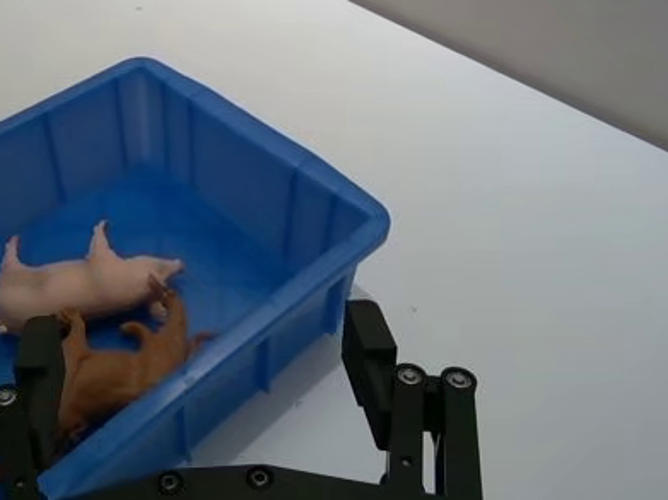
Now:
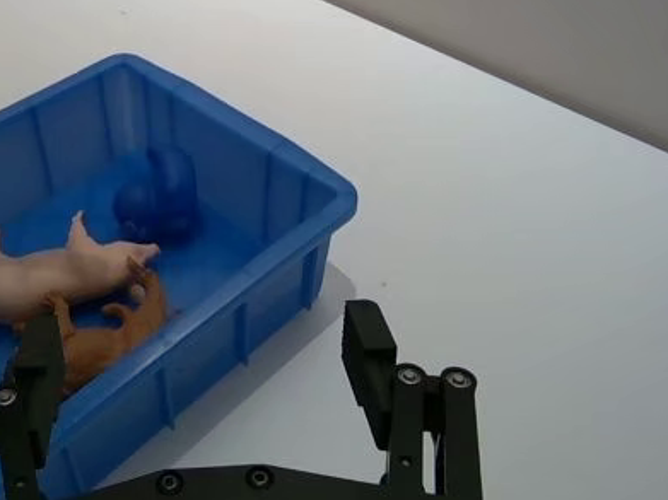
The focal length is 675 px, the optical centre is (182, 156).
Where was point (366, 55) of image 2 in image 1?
[391, 59]
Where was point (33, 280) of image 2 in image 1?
[49, 293]
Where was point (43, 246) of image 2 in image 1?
[61, 257]
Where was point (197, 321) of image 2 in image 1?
[220, 355]
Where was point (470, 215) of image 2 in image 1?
[501, 234]
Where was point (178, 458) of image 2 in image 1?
hidden
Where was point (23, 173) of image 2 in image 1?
[34, 181]
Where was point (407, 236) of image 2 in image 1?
[435, 255]
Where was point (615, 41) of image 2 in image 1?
[657, 53]
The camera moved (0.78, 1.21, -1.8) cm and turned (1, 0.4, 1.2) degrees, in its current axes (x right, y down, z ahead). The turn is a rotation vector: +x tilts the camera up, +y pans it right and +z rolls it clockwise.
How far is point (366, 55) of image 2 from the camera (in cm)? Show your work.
Match in image 1: (391, 59)
Lens distortion: small
With the camera's turn undone = (391, 59) rotated by (-1, -0.4, -1.2) degrees = (383, 67)
Shift in x = 383 - 366 = 17 px
Pixels from centre = 383 - 182 = 201 px
Depth = (focal length · move right - pixels from centre · move ahead) / shift = (675 · 0.78 - 201 · (-1.8)) / 17 = (526.5 - (-361.8)) / 17 = 888.3 / 17 = 52.3 cm
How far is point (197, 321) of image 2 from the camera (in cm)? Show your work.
Match in image 1: (220, 355)
Lens distortion: small
With the camera's turn undone = (220, 355) rotated by (-1, -0.4, -1.2) degrees = (220, 367)
Shift in y = 367 - 321 = 46 px
Pixels from centre = 367 - 156 = 211 px
Depth = (focal length · move down - pixels from centre · move ahead) / shift = (675 · 1.21 - 211 · (-1.8)) / 46 = (816.75 - (-379.8)) / 46 = 1196.55 / 46 = 26.0 cm
